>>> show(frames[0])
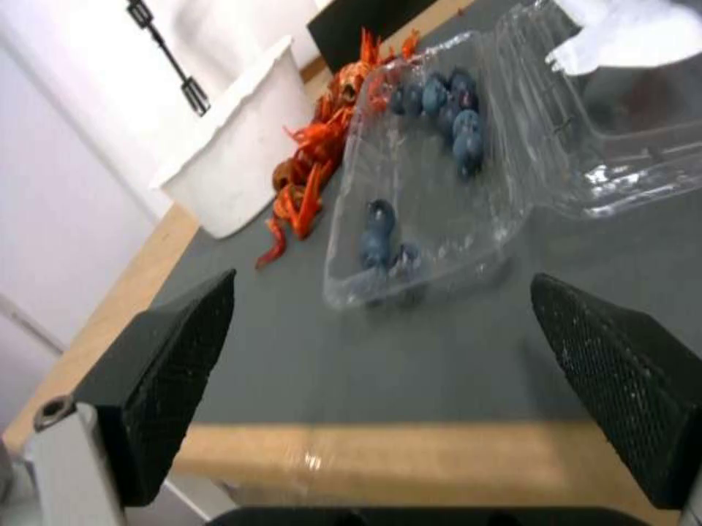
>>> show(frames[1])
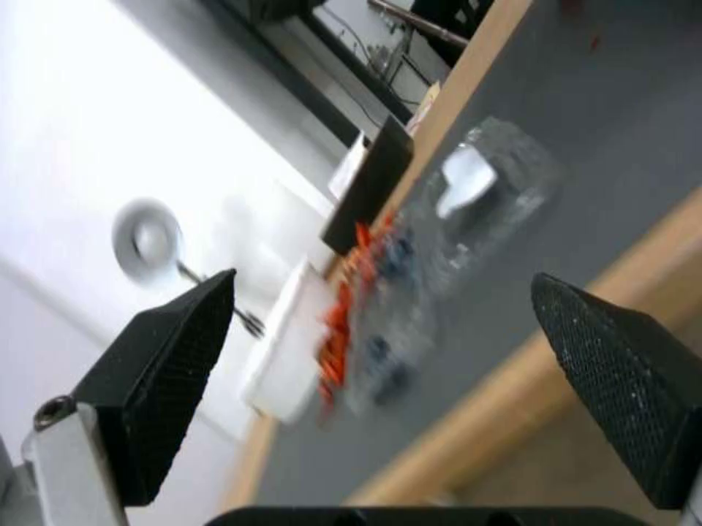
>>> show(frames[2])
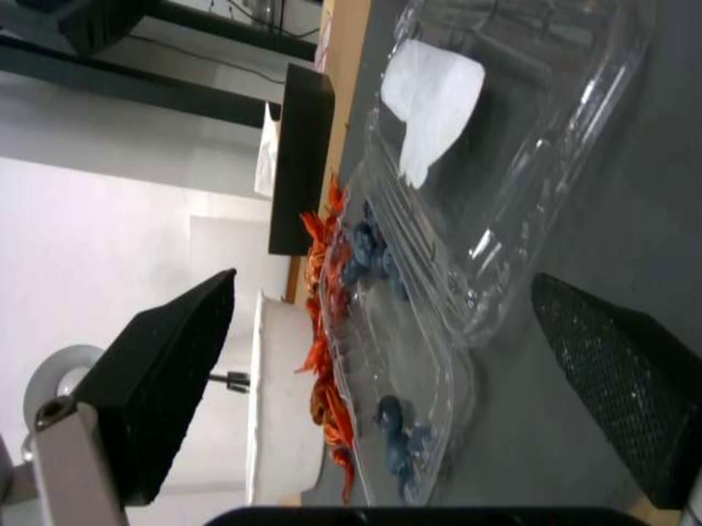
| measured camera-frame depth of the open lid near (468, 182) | 20.1 cm |
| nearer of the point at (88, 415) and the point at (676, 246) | The point at (88, 415) |
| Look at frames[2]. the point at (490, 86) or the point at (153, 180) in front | The point at (490, 86) |
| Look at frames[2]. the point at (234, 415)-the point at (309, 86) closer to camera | The point at (309, 86) |
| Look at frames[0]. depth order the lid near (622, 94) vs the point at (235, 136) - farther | The point at (235, 136) |
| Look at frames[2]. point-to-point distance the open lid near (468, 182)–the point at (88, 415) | 18.6 cm |
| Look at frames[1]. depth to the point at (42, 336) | 124.7 cm |
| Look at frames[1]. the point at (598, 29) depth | 28.2 cm |
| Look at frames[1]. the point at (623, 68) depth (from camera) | 23.3 cm |
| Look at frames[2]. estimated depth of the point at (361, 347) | 34.1 cm |
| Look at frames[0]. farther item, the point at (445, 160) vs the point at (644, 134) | The point at (445, 160) |
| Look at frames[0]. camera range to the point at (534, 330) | 14.9 cm |
